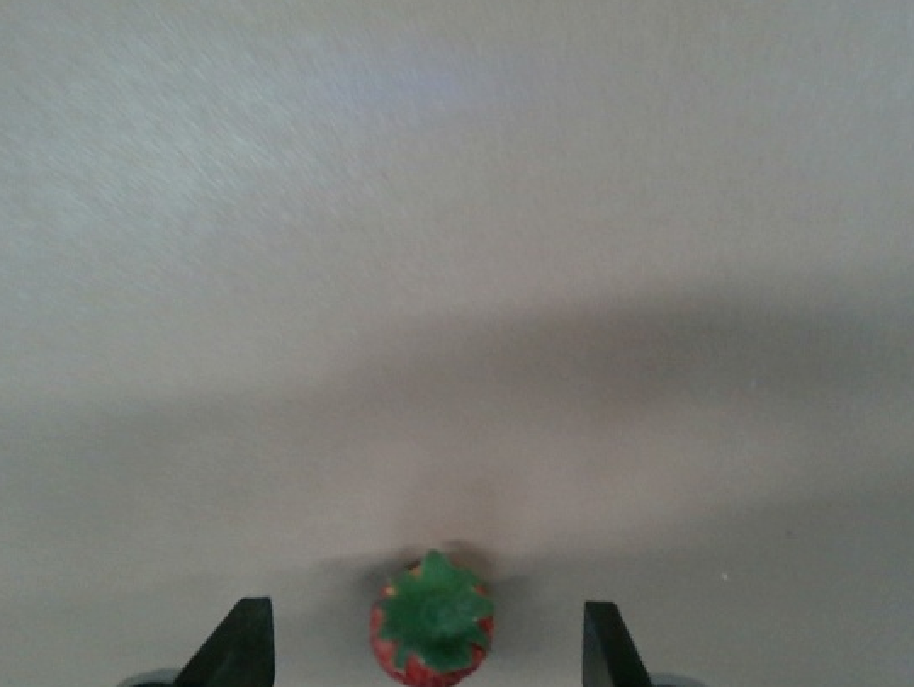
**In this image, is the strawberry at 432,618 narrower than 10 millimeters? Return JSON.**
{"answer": false}

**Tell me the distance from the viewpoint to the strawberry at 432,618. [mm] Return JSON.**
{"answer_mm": 156}

